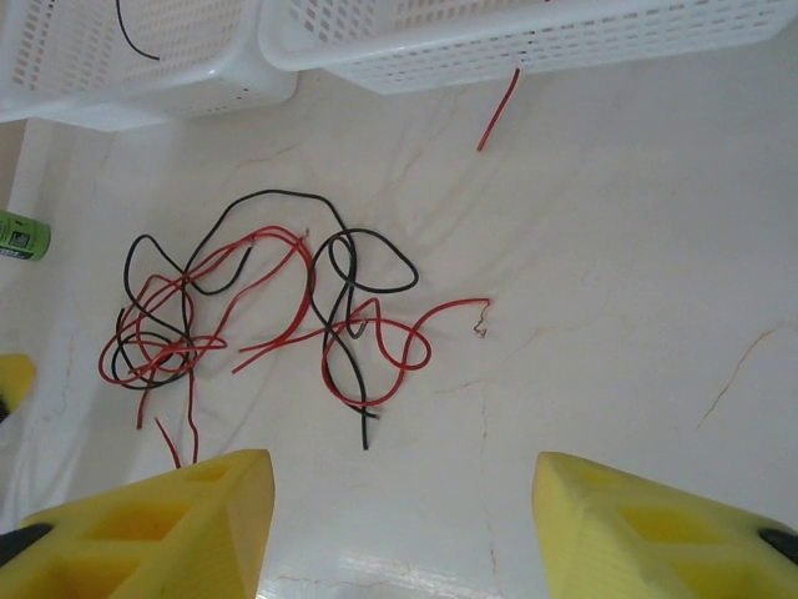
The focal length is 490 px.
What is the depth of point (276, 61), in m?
0.318
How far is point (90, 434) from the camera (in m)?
0.491
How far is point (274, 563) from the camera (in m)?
0.373
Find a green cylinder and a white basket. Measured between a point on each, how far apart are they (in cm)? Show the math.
Green cylinder: at (23, 236), depth ≈ 56.0 cm
White basket: at (392, 46), depth ≈ 28.0 cm
Offset across the image ≈ 43.5 cm
Depth offset = 56.0 − 28.0 = 28.0 cm
Straight-line distance = √(offset across the image² + depth offset²) = √(43.5² + 28.0²) = 51.7 cm
